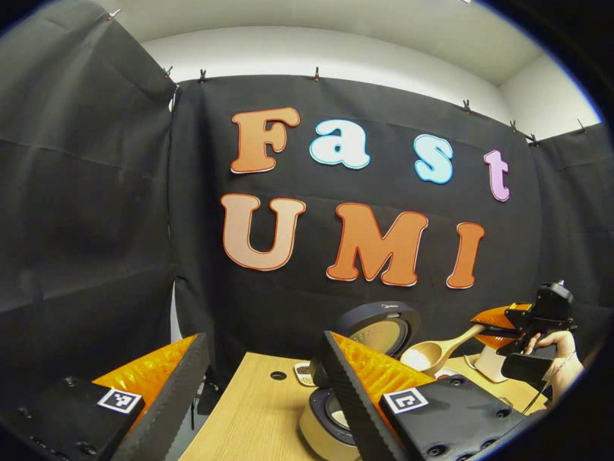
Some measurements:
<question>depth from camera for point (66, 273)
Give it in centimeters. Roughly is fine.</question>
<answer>Looks like 36 centimeters.</answer>
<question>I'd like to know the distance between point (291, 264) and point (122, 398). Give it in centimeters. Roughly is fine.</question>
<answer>About 86 centimeters, straight-line.</answer>
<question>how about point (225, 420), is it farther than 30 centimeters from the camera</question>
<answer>yes</answer>
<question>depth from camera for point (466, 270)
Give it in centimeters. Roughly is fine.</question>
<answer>Point (466, 270) sits about 90 centimeters away.</answer>
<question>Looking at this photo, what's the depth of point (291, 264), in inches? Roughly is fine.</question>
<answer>Somewhere near 36 inches.</answer>
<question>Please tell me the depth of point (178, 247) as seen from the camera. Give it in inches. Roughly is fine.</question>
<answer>Maybe 36 inches.</answer>
